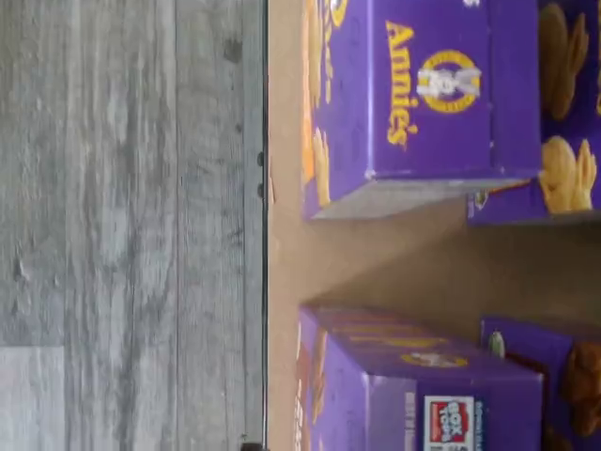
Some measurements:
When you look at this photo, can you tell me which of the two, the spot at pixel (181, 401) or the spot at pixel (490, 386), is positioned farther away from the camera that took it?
spot at pixel (181, 401)
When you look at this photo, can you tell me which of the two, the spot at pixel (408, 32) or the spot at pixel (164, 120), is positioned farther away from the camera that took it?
spot at pixel (164, 120)
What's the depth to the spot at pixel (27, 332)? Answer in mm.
390
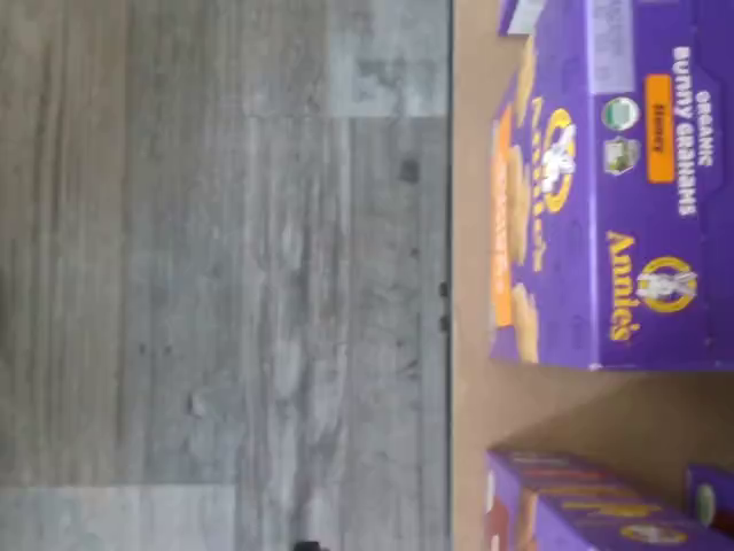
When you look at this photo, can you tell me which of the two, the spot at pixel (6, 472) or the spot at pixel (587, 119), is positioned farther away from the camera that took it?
spot at pixel (6, 472)
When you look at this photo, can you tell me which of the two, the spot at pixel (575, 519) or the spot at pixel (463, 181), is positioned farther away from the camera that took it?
spot at pixel (463, 181)
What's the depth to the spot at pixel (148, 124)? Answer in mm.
483
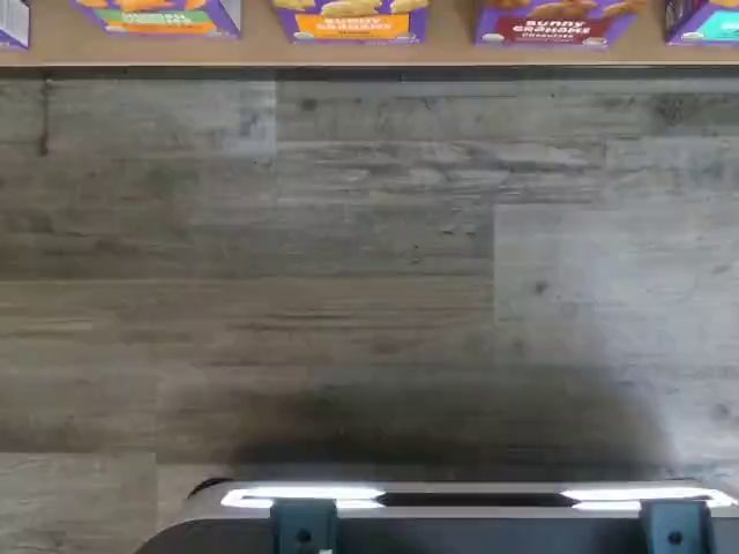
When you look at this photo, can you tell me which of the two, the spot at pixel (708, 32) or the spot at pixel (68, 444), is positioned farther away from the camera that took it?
spot at pixel (68, 444)
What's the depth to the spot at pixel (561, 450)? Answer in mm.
793
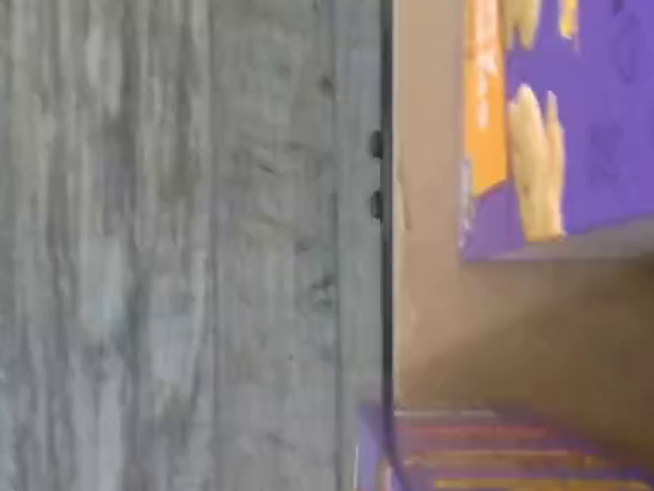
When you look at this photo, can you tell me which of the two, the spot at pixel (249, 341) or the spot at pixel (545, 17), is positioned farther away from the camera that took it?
spot at pixel (249, 341)
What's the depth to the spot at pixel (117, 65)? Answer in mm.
398
